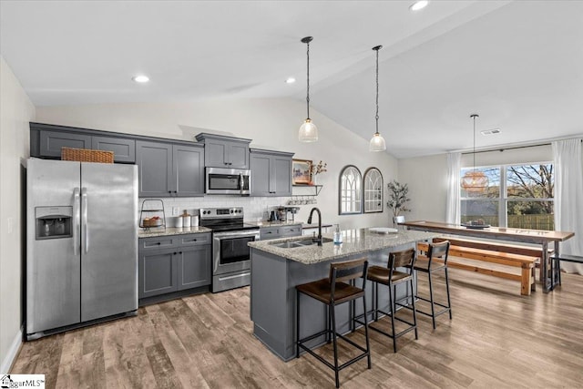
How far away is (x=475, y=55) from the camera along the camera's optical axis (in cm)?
377

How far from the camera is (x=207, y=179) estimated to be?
4574mm

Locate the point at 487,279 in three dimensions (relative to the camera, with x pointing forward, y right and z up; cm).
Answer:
(488, 330, -142)

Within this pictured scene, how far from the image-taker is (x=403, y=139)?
6.85 metres

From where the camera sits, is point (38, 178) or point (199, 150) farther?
point (199, 150)

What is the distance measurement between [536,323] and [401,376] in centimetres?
205

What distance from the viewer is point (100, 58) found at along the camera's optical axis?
2.48 meters

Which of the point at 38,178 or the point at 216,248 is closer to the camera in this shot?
the point at 38,178

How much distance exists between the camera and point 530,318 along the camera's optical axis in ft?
11.0

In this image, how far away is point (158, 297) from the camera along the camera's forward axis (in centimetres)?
386

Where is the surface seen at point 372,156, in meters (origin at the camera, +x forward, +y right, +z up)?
(7.59, 2.11, 1.00)

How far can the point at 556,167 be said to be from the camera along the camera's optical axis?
214 inches

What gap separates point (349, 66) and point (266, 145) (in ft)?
7.04

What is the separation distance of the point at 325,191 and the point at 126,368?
16.2ft

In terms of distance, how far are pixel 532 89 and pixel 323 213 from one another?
408cm

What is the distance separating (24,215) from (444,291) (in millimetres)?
5246

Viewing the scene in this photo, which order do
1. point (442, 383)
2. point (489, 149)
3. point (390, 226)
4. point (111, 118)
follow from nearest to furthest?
1. point (442, 383)
2. point (111, 118)
3. point (489, 149)
4. point (390, 226)

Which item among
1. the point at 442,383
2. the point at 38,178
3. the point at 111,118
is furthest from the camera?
the point at 111,118

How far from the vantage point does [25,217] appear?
2.96 meters

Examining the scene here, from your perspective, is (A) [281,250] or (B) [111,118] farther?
(B) [111,118]

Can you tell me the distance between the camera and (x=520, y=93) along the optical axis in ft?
14.1

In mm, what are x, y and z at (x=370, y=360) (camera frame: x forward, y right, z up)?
(2426, 658, -1385)

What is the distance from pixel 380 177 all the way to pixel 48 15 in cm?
722
